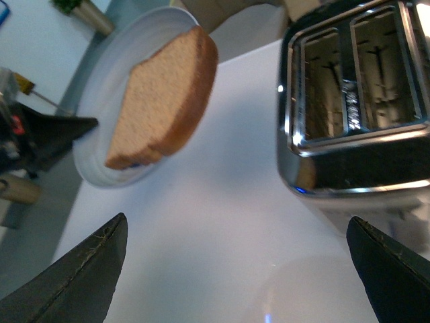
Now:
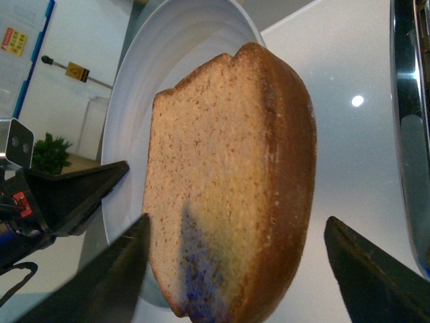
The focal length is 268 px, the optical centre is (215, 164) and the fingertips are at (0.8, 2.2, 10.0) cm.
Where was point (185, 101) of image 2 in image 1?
[157, 60]
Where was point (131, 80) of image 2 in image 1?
[106, 70]
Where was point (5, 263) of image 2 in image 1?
out of view
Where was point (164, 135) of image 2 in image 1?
[138, 84]
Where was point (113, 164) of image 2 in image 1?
[87, 119]
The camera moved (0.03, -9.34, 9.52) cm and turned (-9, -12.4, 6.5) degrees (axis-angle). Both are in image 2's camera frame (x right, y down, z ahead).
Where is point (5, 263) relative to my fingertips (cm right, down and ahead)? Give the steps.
In image 1: out of view, so can't triangulate
Depth by eye ~ 21.2 cm
Right of the camera ~ -16.8 cm
Down from the camera ~ 7.9 cm
From the fingertips = (right, down, depth) - fingertips = (-16.8, 7.9, 21.2) - (0.8, 2.2, 10.0) = (-17.6, 5.7, 11.2) cm
Between the fingers? no
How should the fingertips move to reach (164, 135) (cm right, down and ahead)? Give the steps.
In image 1: (138, 84)
Lens distortion: small
Corrected for the turn = (138, 84) rotated by (9, 12.4, -6.5) degrees = (184, 46)
Shift in y = 46 - 135 = -89 px
Pixels from centre = 46 - 164 = -118 px
Depth = (focal length * move down - pixels from centre * move ahead) / shift = (268 * (-9.34) - (-118) * 9.52) / (-89) = (-2503.12 - (-1123.36)) / (-89) = -1379.76 / (-89) = 15.5 cm
Right of the camera = (x - centre x) * depth / focal length = (164 - 215) * 15.5 / 268 = -2.9 cm
Down from the camera = (y - centre y) * depth / focal length = (135 - 164) * 15.5 / 268 = -1.7 cm
From the fingertips = (right, down, depth) - fingertips = (-2.9, -1.7, 15.5) - (0.8, 2.2, 10.0) = (-3.7, -3.9, 5.5) cm
Between the fingers? no
